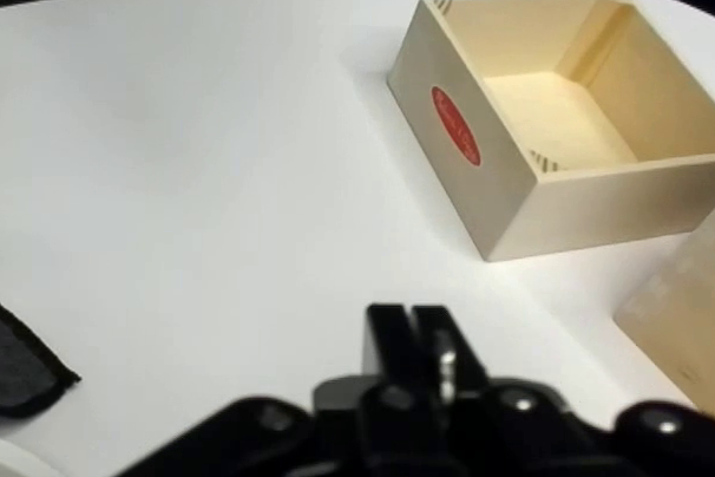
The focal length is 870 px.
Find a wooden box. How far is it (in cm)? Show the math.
Pixel: (588, 150)
Edges: (417, 136), (706, 93)
Size in pixels = √((706 − 417)² + (136 − 93)²) = 292 px
Actual size ≈ 14.9 cm
Depth = focal length × actual size ÷ size in pixels = 870 × 14.9 ÷ 292 = 44.4 cm
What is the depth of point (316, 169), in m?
0.446
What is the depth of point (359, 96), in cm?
48.5
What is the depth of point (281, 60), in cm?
49.2
